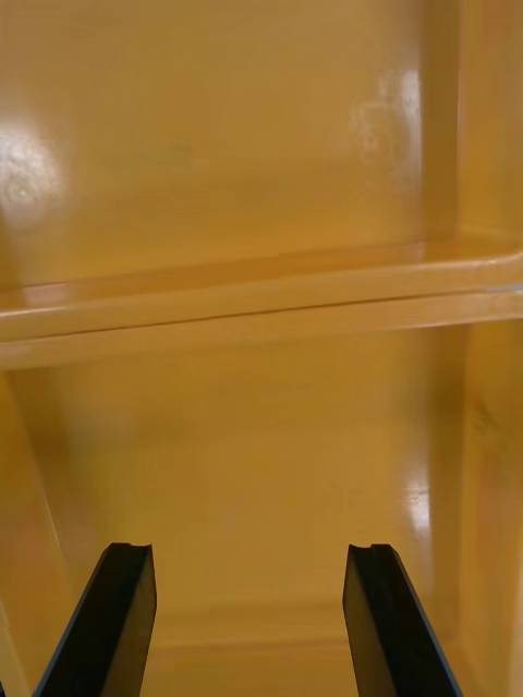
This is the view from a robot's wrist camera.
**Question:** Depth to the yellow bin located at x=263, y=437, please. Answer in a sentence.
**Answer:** It's roughly 29.8cm from the lens.

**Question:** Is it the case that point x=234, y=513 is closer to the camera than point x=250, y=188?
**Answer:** No

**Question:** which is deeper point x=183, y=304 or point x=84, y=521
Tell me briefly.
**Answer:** Point x=84, y=521.

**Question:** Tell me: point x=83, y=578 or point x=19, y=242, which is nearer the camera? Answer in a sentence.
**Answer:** Point x=19, y=242 is nearer.

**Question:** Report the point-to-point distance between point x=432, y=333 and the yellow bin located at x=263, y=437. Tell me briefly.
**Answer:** Somewhere around 13.1cm.

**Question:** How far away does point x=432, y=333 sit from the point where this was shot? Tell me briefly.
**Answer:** About 27.6cm from the camera.

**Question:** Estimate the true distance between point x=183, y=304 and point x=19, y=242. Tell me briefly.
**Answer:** Close to 13.1cm.

